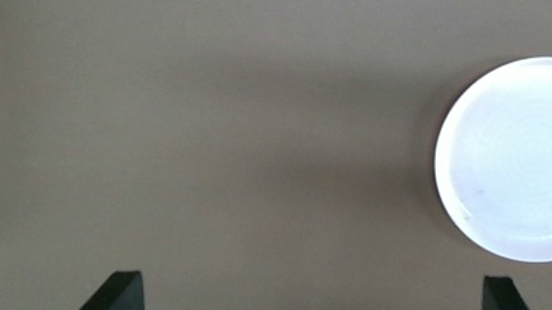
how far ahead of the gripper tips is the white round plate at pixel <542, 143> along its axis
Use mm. approximately 342 mm
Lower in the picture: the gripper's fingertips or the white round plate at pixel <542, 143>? the gripper's fingertips
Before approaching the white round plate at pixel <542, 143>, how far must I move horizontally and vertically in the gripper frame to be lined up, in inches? right: 7.0 in; down: 1.4 in
